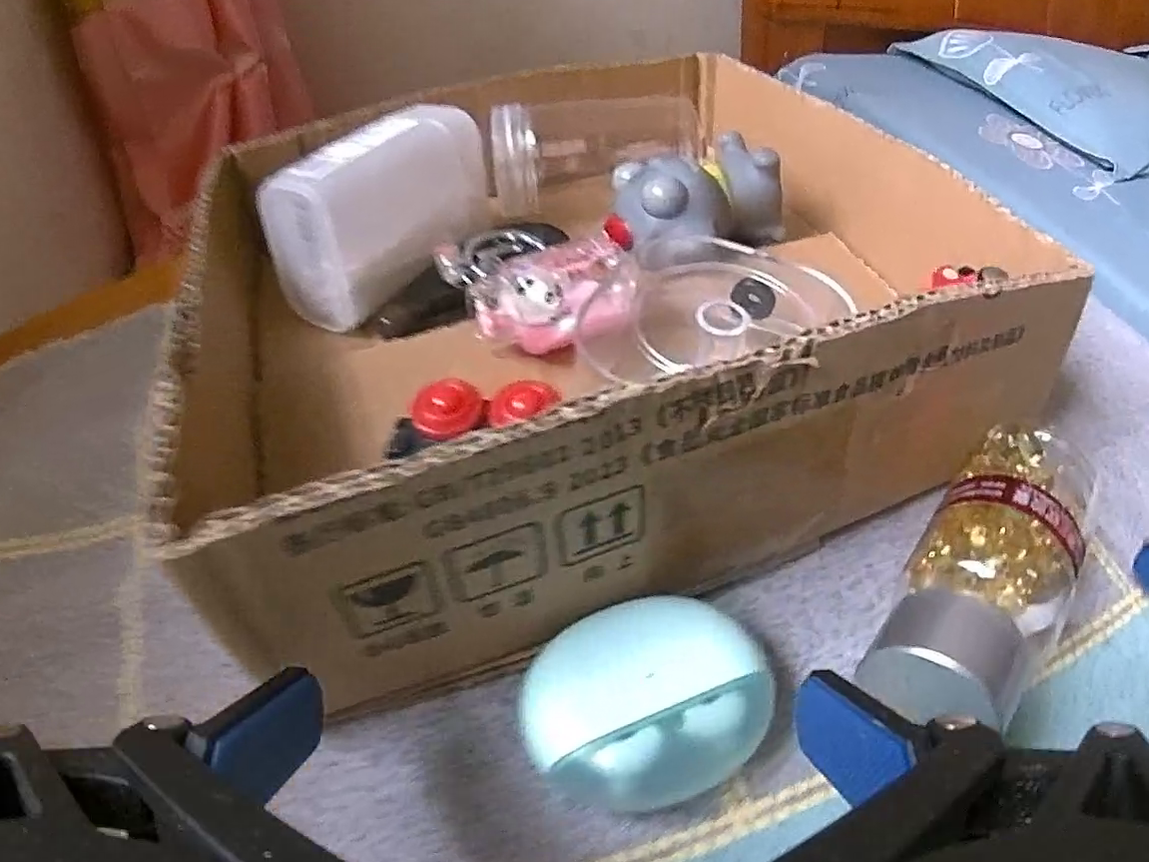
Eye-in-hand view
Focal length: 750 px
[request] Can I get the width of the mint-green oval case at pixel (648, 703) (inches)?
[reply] ~2.3 in
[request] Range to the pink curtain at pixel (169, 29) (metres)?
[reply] ~0.568 m
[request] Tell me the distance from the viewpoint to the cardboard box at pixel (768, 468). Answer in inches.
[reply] ~6.7 in
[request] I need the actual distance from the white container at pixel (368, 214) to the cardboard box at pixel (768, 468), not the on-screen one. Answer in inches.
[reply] ~6.6 in
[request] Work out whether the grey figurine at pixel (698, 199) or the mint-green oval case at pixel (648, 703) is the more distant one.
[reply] The grey figurine
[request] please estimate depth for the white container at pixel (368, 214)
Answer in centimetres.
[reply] ~24.4 cm
